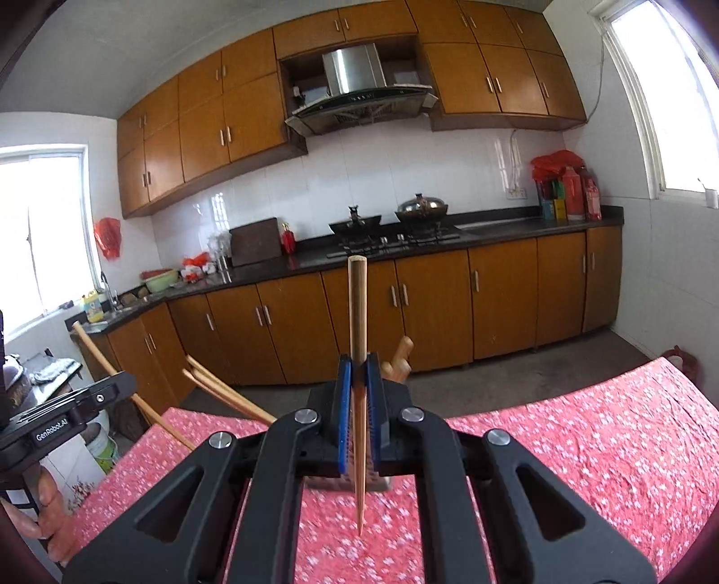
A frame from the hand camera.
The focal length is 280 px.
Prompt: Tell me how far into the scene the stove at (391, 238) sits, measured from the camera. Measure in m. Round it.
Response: 1.5

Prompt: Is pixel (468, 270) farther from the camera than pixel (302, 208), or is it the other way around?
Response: pixel (302, 208)

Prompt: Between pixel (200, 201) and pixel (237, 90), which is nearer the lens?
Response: pixel (237, 90)

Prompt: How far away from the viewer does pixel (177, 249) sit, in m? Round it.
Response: 2.0

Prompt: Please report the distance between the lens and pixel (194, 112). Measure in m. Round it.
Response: 1.3

